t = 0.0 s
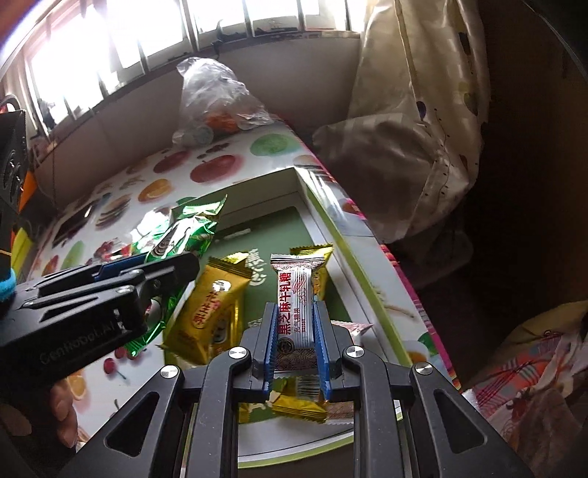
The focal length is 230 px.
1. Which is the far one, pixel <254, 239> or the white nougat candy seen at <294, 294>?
Pixel <254, 239>.
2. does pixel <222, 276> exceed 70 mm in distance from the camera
Yep.
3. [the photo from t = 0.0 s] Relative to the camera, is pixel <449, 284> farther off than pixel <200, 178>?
Yep.
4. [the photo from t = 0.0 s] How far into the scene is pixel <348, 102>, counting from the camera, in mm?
537 mm.
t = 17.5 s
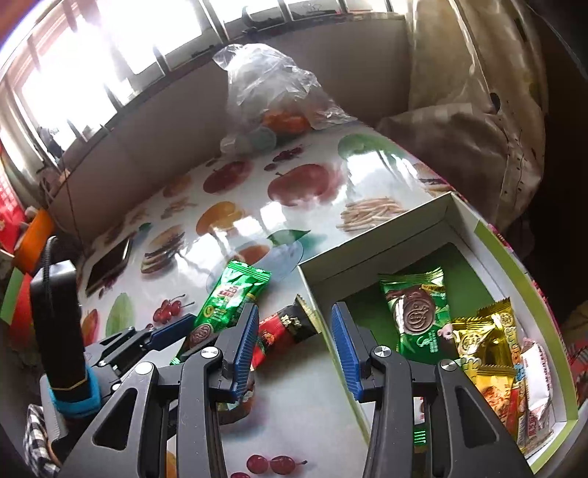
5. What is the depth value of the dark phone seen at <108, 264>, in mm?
331 mm.
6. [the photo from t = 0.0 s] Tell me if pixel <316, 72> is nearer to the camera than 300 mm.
Nope.
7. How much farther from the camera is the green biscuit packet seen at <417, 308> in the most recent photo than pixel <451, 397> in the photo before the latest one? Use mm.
82 mm.
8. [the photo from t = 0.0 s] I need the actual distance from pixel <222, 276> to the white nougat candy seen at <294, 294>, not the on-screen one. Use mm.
63 mm.
